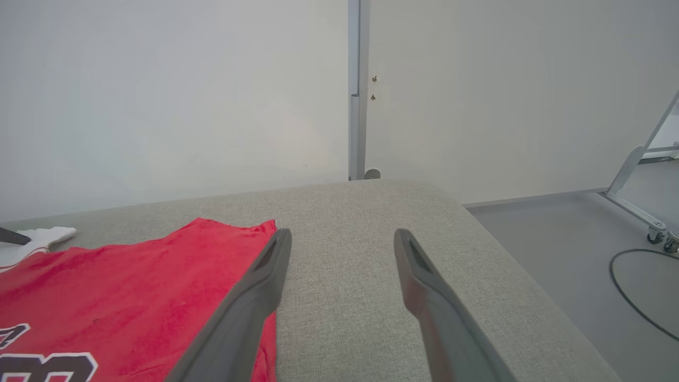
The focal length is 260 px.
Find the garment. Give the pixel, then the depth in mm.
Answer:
(132, 286), 241 mm

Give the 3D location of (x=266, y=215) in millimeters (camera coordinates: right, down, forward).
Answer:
(-98, 6, 345)

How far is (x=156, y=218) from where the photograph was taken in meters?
0.34

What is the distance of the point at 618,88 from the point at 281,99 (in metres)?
0.90

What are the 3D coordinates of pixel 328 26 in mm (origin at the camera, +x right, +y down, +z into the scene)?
(-20, -321, 454)

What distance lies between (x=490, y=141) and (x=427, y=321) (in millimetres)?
764

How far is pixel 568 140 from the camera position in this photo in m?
0.74

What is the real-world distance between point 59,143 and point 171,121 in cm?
21.6

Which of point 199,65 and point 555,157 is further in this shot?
point 555,157

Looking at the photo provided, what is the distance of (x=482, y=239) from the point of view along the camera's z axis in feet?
1.04

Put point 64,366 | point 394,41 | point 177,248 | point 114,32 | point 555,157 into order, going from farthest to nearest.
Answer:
point 555,157 → point 394,41 → point 114,32 → point 177,248 → point 64,366

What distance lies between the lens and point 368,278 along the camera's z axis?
0.26 m

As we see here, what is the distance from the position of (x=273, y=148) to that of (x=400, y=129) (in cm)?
30.8

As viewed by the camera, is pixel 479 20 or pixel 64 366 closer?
pixel 64 366

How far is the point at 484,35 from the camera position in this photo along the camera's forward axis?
0.56 metres

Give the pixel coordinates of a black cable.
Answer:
(625, 296)

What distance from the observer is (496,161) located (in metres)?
0.74

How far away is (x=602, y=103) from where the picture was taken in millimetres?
692

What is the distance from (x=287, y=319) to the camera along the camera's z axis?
0.22m

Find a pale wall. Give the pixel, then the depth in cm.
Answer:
[158, 95], 46.1 cm
